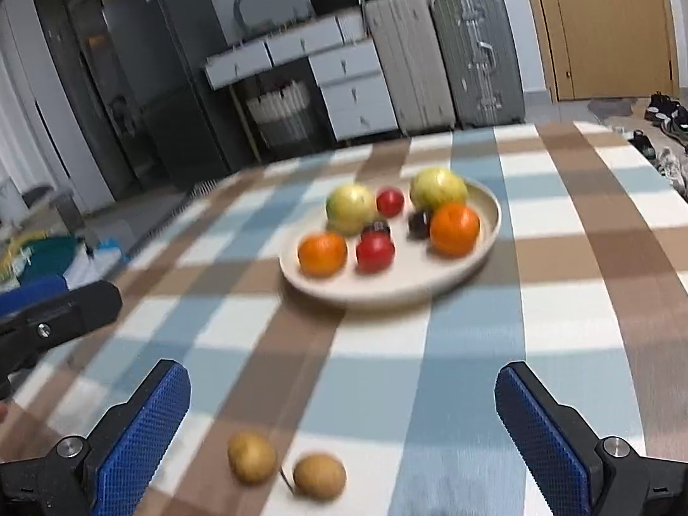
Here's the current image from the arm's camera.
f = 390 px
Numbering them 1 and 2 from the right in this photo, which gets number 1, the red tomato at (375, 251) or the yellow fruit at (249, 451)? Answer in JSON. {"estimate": "the red tomato"}
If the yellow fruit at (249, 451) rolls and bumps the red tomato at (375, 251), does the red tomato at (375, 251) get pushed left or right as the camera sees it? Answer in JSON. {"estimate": "right"}
